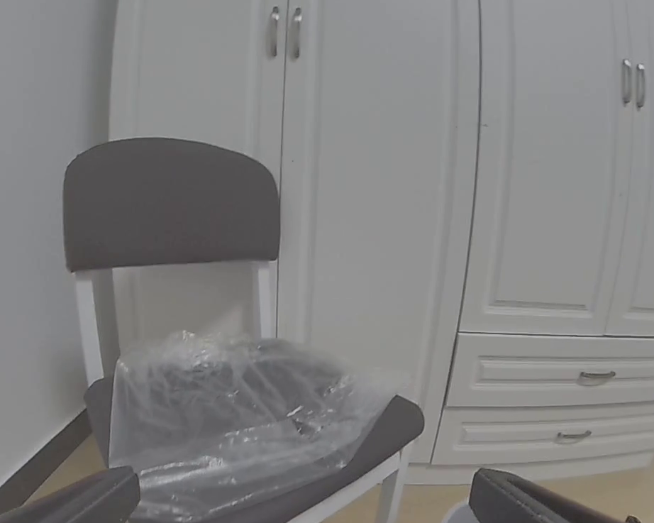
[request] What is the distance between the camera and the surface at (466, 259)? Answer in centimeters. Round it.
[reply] Approximately 76 cm.
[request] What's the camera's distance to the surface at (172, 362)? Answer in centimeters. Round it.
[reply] It's roughly 50 cm from the lens.
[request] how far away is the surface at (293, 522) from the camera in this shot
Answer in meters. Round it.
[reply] That's 0.33 m.
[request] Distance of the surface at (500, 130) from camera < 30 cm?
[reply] no
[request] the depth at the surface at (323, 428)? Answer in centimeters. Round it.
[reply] I'd say 37 cm.
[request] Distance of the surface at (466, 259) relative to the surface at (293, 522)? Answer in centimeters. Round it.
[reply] Just about 61 cm.
